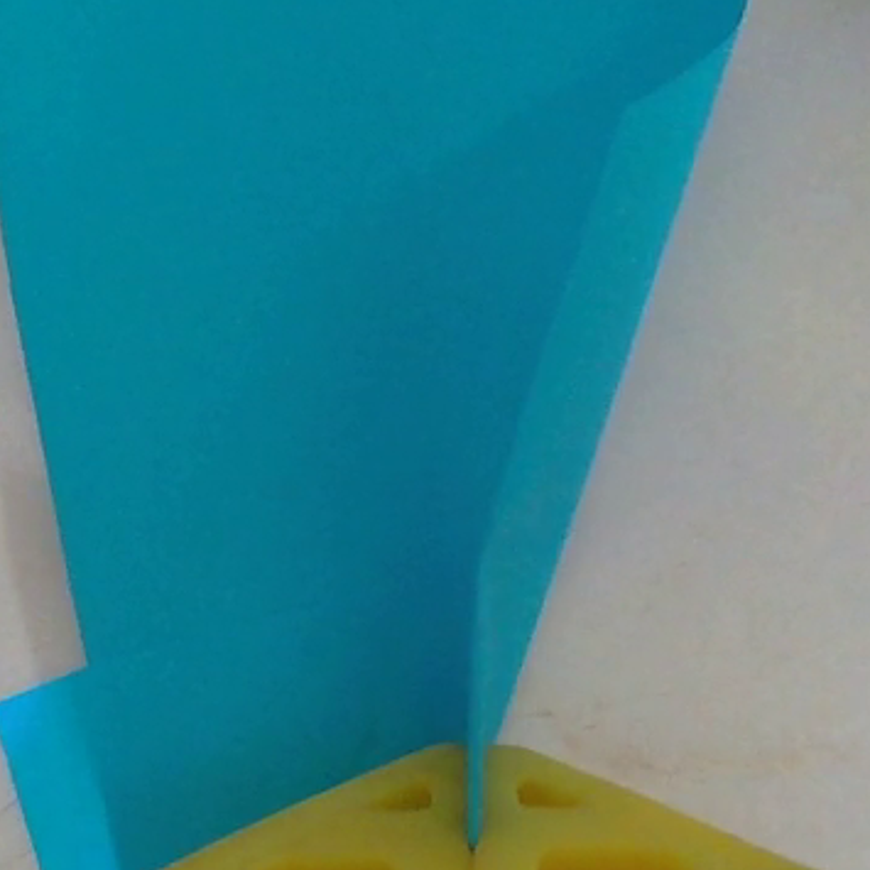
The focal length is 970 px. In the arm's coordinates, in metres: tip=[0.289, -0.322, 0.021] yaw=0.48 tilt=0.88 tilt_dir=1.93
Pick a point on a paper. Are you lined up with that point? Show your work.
Paper: pixel (341, 145)
Spot straight below the gripper: (468, 801)
Offset right in the picture ~ -0.016 m
Offset up in the picture ~ 0.078 m
Picture right, in the arm's axes = (cos(yaw), sin(yaw)) = (cos(0.48), sin(0.48)) = (0.887, 0.462)
Picture up, in the arm's axes = (-sin(yaw), cos(yaw)) = (-0.462, 0.887)
Move = offset right * picture right + offset up * picture up = -0.016 * (0.887, 0.462) + 0.078 * (-0.462, 0.887) = (-0.050, 0.062) m
Goal = tip + move = (0.289, -0.322) + (-0.050, 0.062) = (0.239, -0.260) m
Distance to move = sqrt((-0.050)**2 + 0.062**2) = 0.080 m
Lined up (within 0.02 m)? 0.080 >= 0.02, so no
